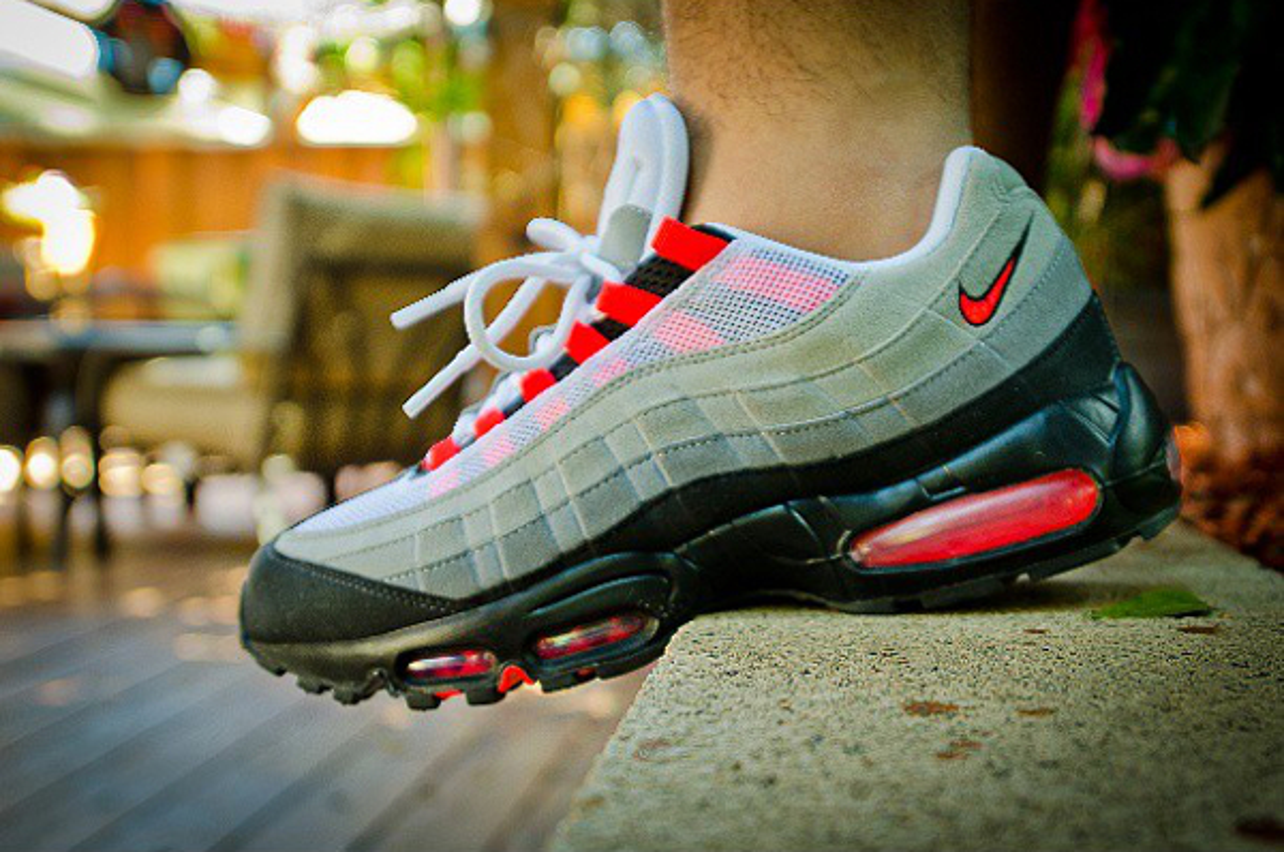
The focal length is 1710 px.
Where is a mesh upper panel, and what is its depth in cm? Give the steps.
Location: (664, 335)
Opposite edges: (309, 531), (835, 266)
Span in pixels = √((835 − 309)² + (531 − 266)²) = 589 px
Actual span ≈ 18.0 cm
Distance = focal length × actual span / span in pixels = 1710 × 18.0 / 589 = 52.3 cm
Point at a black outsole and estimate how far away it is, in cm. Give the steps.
Location: (782, 564)
Opposite edges: (274, 673), (1167, 461)
Span in pixels = √((1167 − 274)² + (673 − 461)²) = 918 px
Actual span ≈ 27.8 cm
Distance = focal length × actual span / span in pixels = 1710 × 27.8 / 918 = 51.8 cm
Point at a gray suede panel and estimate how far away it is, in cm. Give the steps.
Location: (745, 399)
Opposite edges: (289, 553), (1073, 251)
Span in pixels = √((1073 − 289)² + (553 − 251)²) = 840 px
Actual span ≈ 25.5 cm
Distance = focal length × actual span / span in pixels = 1710 × 25.5 / 840 = 51.9 cm
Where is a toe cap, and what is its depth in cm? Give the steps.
Location: (324, 602)
Opposite edges: (242, 596), (448, 613)
Span in pixels = √((448 − 242)² + (613 − 596)²) = 207 px
Actual span ≈ 6.5 cm
Distance = focal length × actual span / span in pixels = 1710 × 6.5 / 207 = 53.7 cm
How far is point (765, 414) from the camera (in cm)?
51.6
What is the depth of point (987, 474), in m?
0.516
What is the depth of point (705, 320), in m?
0.520
